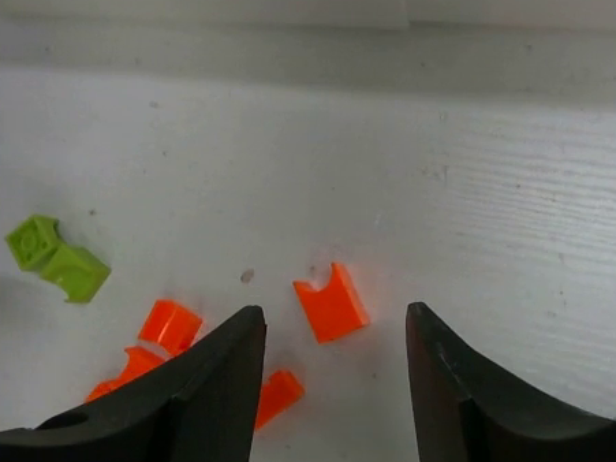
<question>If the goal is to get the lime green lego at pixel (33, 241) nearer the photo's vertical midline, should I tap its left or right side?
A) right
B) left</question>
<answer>B)</answer>
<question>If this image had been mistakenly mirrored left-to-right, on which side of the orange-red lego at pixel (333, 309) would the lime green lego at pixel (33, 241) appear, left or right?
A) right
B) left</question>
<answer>A)</answer>
